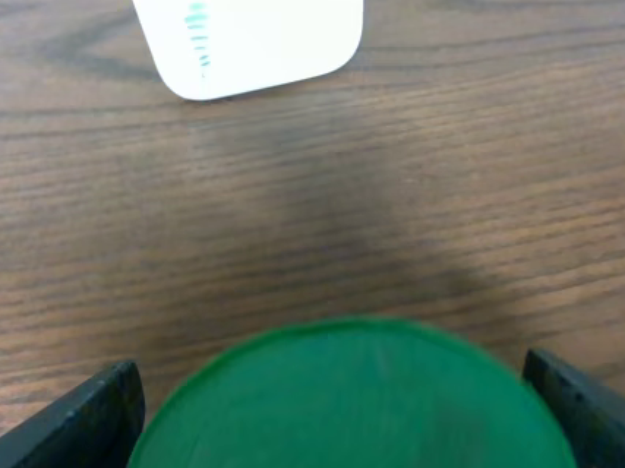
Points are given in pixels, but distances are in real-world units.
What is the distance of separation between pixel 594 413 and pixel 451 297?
105 mm

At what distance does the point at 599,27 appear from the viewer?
242 millimetres

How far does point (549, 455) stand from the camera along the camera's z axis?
0.211ft

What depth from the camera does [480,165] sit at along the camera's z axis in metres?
0.20

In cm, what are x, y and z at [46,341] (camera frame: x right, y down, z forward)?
(-9.2, 3.7, 16.5)

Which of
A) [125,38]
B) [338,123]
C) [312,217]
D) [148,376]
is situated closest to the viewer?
[148,376]

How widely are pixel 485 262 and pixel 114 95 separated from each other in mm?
177

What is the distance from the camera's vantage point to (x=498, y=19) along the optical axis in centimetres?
24.4

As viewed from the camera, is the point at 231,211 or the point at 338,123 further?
the point at 338,123

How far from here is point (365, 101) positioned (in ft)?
0.71

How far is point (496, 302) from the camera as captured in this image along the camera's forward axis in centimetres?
17.1

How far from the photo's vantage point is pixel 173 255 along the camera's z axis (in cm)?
18.0

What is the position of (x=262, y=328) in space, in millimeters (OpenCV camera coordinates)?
(-17, 33, 167)

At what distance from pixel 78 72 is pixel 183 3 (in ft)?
0.27

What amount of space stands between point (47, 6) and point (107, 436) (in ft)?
0.82

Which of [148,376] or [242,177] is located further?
[242,177]

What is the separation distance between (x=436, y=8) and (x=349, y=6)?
80 mm

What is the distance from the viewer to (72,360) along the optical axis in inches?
6.39

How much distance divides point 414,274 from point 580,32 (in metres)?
0.17

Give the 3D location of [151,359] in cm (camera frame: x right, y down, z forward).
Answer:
(-5.4, 4.2, 16.2)

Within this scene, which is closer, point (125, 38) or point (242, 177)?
point (242, 177)

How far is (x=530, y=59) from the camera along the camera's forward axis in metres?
0.23

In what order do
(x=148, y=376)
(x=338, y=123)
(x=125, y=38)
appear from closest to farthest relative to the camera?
1. (x=148, y=376)
2. (x=338, y=123)
3. (x=125, y=38)
